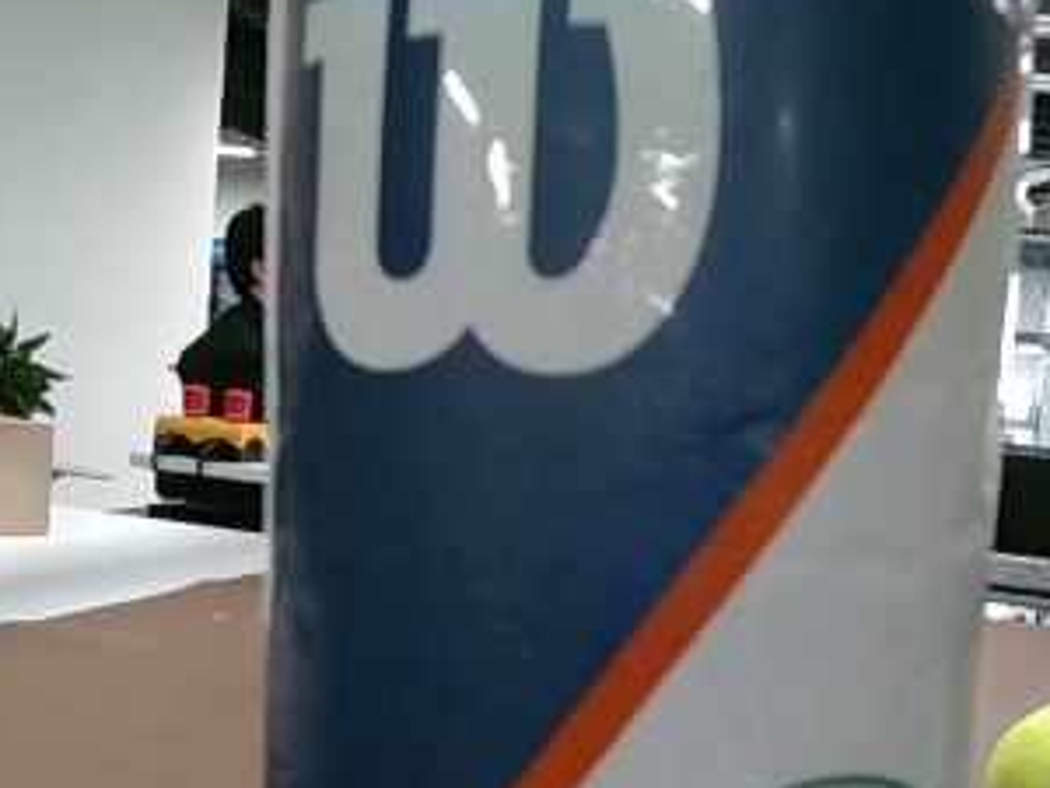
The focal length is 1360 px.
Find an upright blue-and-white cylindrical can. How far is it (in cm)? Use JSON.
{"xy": [638, 523], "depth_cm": 9.5}
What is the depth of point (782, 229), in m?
0.10
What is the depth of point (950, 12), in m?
0.10
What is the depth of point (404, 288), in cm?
9.8
